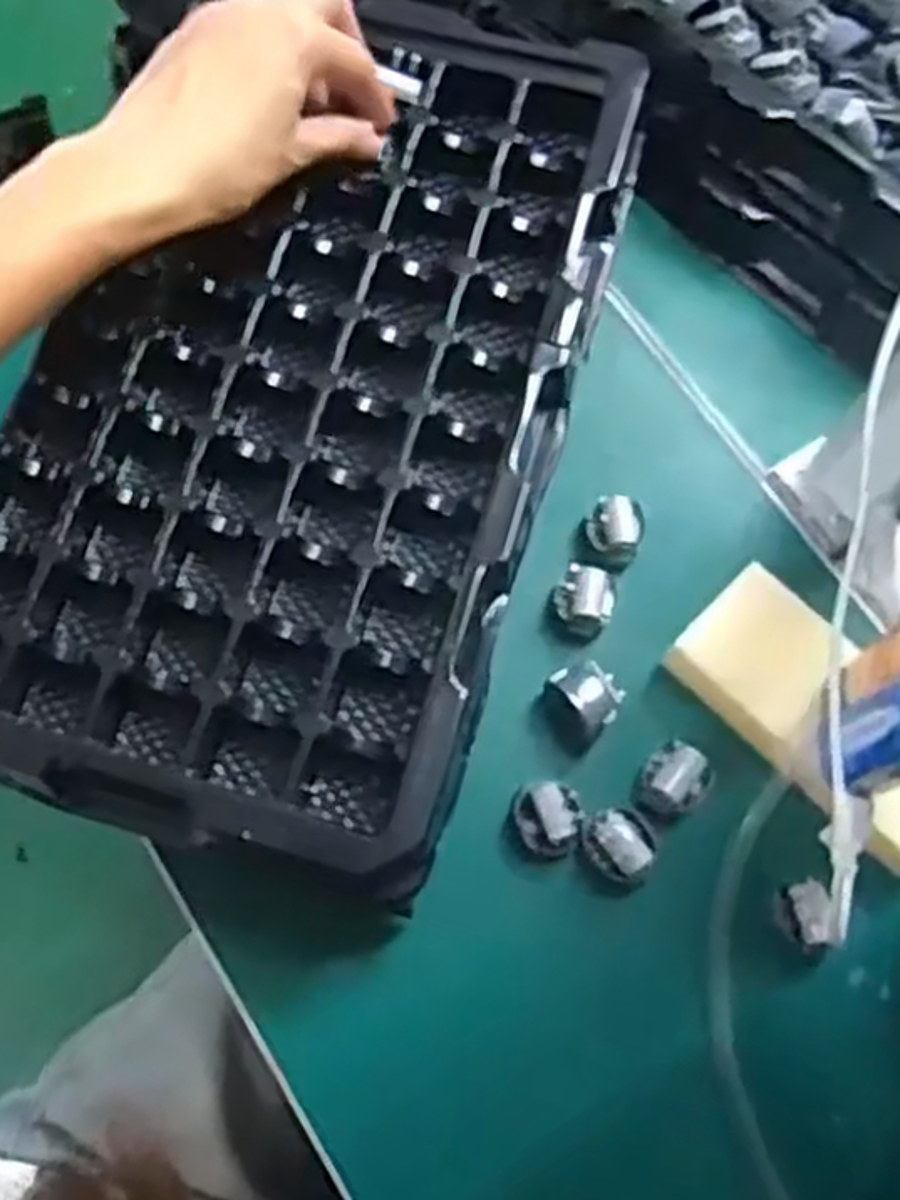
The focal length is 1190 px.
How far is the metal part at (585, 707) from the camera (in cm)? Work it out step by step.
Opposite edges: (612, 676), (554, 734)
Real size ~ 3.3 cm
Size in the image = sqrt((612 - 554)**2 + (734 - 676)**2) = 82 px
Distance = focal length * real size / size in the image = 1190 * 3.3 / 82 = 47.9 cm
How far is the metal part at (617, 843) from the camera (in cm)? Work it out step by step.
Opposite edges: (618, 808), (618, 886)
Real size ~ 3.0 cm
Size in the image = 886 - 808 = 78 px
Distance = focal length * real size / size in the image = 1190 * 3.0 / 78 = 45.8 cm
